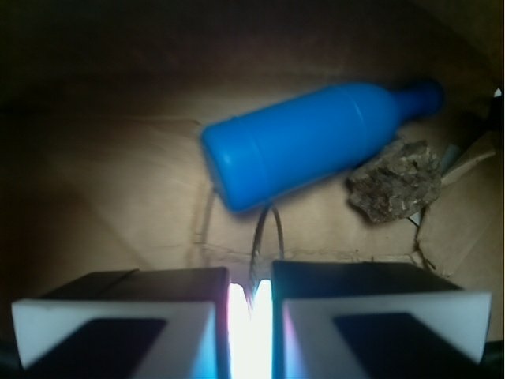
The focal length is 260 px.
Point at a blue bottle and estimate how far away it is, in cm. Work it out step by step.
Pixel: (312, 142)
Edges: (312, 92), (338, 171)
Span in pixels = √((338 − 312)² + (171 − 92)²) = 83 px
Physical span ≈ 3.1 cm
Depth = focal length × physical span / span in pixels = 260 × 3.1 / 83 = 9.7 cm
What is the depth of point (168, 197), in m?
0.109
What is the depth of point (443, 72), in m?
0.111
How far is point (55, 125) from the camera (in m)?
0.107
